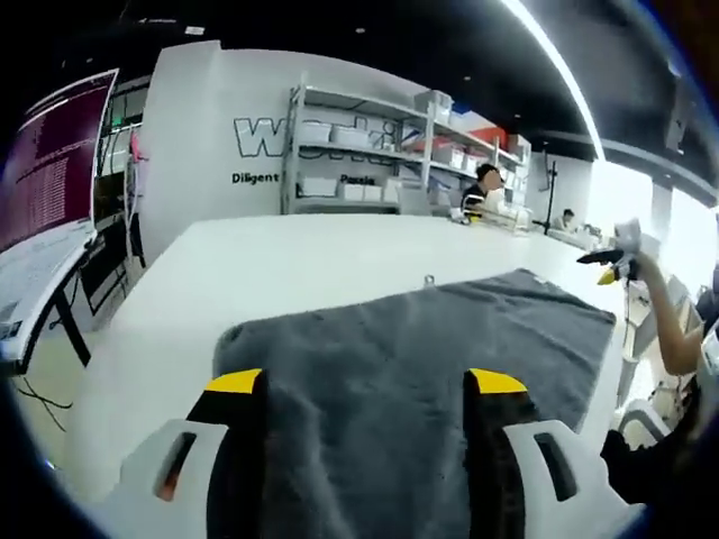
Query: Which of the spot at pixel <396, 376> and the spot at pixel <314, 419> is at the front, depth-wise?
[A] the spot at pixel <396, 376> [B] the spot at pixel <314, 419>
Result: [B]
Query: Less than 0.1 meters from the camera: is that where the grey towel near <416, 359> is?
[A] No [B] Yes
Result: [A]
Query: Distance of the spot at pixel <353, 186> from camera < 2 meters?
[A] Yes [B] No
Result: [B]
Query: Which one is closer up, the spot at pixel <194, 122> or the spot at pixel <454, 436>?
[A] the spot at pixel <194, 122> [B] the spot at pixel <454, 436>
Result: [B]
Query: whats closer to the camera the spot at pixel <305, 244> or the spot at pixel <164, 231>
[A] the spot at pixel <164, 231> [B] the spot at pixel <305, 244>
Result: [B]
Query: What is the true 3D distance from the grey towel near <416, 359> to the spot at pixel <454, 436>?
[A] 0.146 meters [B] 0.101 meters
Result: [B]
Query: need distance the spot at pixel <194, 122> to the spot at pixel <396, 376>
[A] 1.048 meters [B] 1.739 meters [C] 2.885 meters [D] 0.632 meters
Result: [C]
